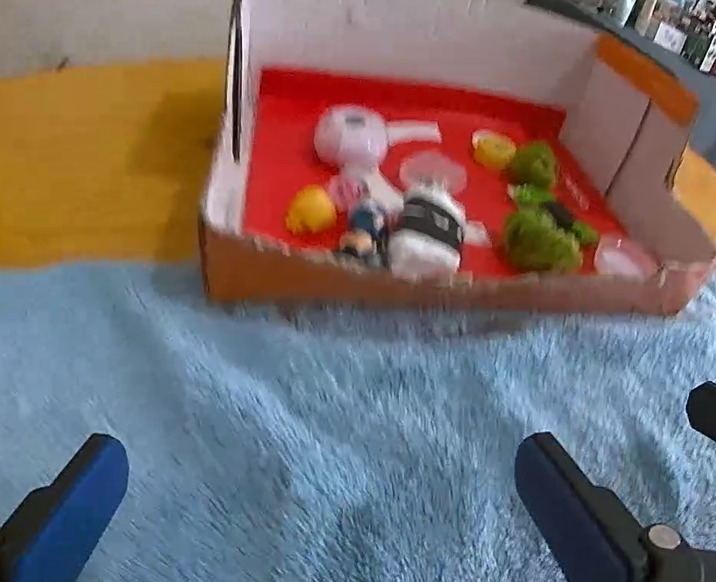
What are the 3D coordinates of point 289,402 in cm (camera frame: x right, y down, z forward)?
(-2.6, 4.3, 17.5)

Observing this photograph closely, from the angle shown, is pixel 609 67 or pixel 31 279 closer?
pixel 31 279

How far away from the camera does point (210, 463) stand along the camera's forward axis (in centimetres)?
15.2

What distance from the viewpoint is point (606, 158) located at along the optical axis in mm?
322

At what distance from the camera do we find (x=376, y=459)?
166mm

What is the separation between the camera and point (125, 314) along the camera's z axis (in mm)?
185

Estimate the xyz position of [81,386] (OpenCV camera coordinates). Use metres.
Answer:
(-0.109, 0.038, 0.161)

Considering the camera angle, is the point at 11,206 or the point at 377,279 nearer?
the point at 377,279

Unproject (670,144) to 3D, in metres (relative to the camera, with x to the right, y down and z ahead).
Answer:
(0.213, -0.099, 0.255)

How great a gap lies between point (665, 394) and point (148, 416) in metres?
0.249

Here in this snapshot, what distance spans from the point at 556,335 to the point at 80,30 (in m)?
1.441

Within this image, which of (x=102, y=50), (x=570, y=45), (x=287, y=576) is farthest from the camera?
(x=102, y=50)

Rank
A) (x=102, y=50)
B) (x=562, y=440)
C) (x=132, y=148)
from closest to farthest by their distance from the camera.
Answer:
(x=562, y=440) → (x=132, y=148) → (x=102, y=50)

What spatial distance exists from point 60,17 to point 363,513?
147.9cm

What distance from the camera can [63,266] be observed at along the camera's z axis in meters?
0.195

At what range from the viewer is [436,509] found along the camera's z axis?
0.156 meters

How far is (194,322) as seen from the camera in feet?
0.627

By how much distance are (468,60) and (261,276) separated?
0.260 meters

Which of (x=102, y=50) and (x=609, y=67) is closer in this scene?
(x=609, y=67)

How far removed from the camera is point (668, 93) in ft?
0.810

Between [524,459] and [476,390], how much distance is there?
87mm

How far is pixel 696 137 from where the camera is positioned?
2.654 ft
